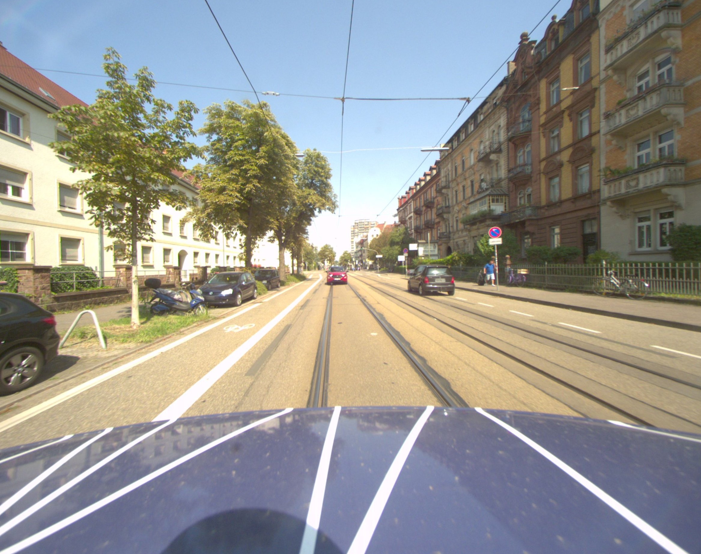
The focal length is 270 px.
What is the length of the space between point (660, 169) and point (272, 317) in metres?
19.3

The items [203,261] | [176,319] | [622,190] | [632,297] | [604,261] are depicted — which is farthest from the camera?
[203,261]

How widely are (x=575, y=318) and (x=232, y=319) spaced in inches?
417

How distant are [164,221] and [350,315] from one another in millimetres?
23160

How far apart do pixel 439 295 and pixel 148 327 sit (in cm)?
1200

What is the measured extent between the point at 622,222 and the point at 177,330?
2298 centimetres

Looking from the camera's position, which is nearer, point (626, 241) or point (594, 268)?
point (594, 268)

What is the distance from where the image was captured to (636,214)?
52.6ft

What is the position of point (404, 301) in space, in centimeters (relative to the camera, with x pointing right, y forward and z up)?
(227, 1191, -102)

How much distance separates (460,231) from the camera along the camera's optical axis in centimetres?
3734

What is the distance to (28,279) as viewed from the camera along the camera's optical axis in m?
7.79

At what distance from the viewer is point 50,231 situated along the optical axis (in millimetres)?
13792

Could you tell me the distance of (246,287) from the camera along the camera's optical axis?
501 inches

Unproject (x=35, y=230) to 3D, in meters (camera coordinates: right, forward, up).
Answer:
(-16.04, 13.07, 2.35)

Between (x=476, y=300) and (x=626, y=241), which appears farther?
(x=626, y=241)

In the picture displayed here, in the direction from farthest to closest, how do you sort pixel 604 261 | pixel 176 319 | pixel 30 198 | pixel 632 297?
pixel 30 198, pixel 604 261, pixel 632 297, pixel 176 319

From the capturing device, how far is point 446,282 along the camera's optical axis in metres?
12.5

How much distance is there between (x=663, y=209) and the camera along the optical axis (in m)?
14.7

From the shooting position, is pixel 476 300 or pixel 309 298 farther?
pixel 309 298

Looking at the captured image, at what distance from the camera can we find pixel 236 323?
343 inches

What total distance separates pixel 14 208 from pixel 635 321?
80.3 feet

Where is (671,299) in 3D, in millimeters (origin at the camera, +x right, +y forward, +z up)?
(10300, 9355, -718)

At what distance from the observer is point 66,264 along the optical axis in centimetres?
1485
